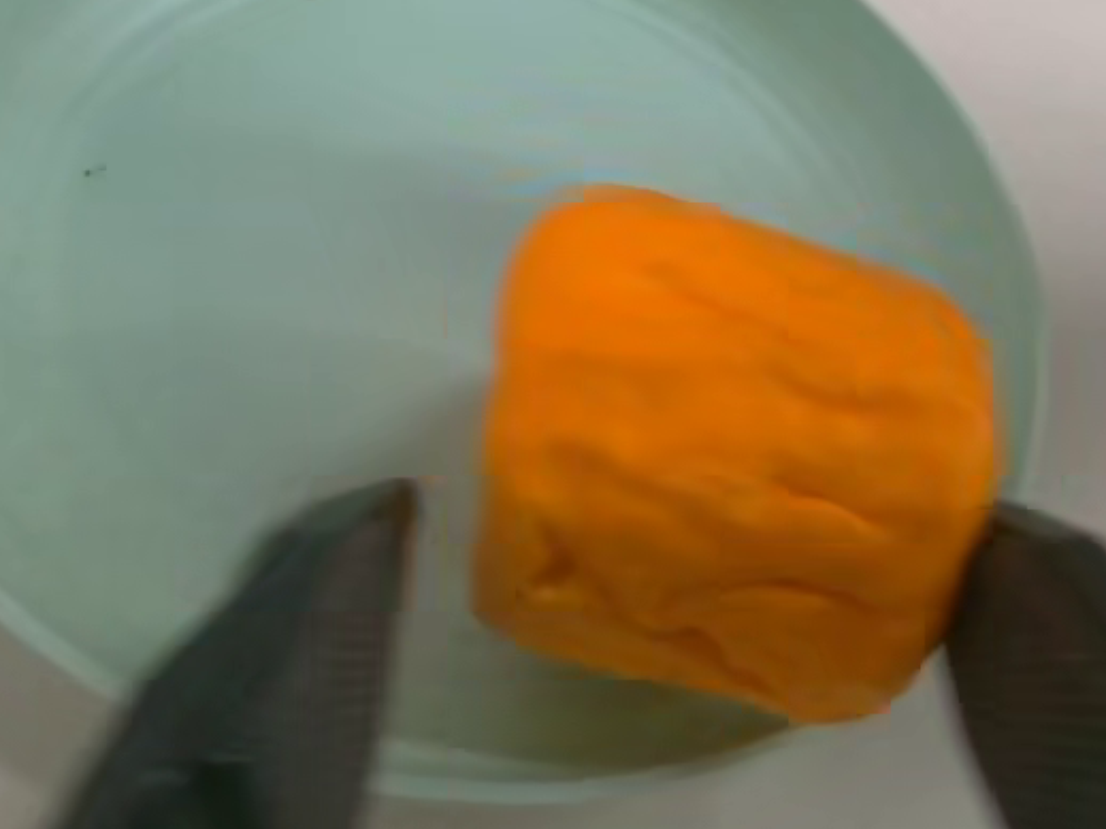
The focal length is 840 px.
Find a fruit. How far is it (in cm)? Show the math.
Pixel: (738, 452)
Edge pixels: (489, 395), (984, 525)
Apparent size = sqrt((984 - 489)**2 + (525 - 395)**2) = 512 px
Physical size ~ 5.3 cm
Distance from the camera = focal length * physical size / apparent size = 840 * 5.3 / 512 = 8.7 cm
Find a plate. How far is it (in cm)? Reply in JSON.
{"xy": [160, 250], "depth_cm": 14.4}
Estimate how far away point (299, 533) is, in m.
0.081
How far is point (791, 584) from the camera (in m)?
0.086
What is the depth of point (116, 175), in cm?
14.8
